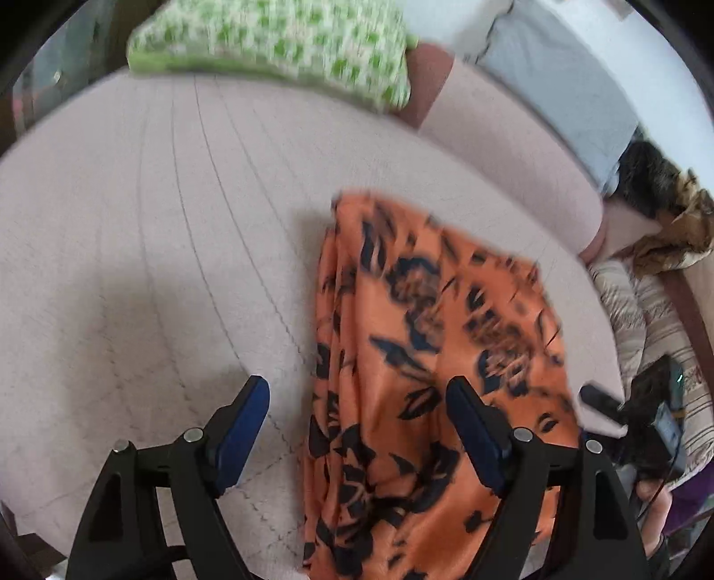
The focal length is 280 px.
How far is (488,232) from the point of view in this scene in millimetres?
351

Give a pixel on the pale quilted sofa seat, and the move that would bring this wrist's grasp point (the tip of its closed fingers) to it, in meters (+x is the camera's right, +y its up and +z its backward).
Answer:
(155, 249), offset (-0.125, 0.070, -0.006)

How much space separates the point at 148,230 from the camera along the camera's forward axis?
13.9 cm

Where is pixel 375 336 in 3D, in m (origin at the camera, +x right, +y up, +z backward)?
(0.009, -0.014, -0.126)

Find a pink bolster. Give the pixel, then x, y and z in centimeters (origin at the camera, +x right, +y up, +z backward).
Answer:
(504,147), at (33.6, 35.8, -47.4)

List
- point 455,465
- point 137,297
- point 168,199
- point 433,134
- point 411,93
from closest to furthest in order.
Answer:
point 455,465, point 137,297, point 168,199, point 411,93, point 433,134

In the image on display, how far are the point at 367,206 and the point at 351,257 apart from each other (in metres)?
0.039

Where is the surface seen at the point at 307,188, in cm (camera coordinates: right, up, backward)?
(-4.2, 10.3, -22.3)

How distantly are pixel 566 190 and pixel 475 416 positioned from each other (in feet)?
2.464

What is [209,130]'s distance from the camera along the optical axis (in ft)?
0.694

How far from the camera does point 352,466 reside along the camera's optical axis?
10.1cm

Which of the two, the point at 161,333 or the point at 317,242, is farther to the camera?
the point at 317,242

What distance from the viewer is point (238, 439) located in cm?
7.8

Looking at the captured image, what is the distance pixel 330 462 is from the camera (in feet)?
0.353

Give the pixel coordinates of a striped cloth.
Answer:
[642,321]

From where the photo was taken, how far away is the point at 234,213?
0.579 feet

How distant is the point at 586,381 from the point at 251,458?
462mm

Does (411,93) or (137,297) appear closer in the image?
(137,297)

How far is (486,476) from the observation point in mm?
69

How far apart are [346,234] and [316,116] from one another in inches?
10.80
